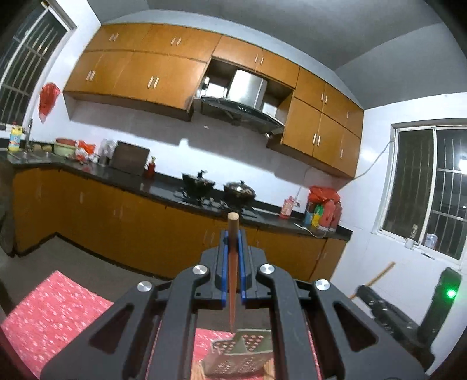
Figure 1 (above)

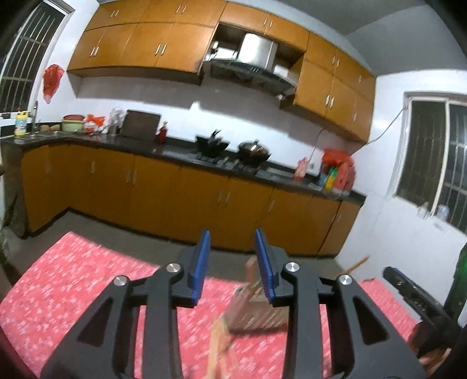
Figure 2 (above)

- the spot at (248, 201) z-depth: 4.7 feet.
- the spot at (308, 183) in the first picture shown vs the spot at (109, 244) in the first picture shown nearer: The spot at (109, 244) in the first picture shown.
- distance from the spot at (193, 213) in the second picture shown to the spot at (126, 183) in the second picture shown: 2.0 feet.
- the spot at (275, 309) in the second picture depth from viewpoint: 0.8 feet.
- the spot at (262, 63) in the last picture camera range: 4.4 feet.
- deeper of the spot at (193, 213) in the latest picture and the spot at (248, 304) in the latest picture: The spot at (193, 213) in the latest picture.
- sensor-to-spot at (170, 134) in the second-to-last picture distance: 5.7 feet.
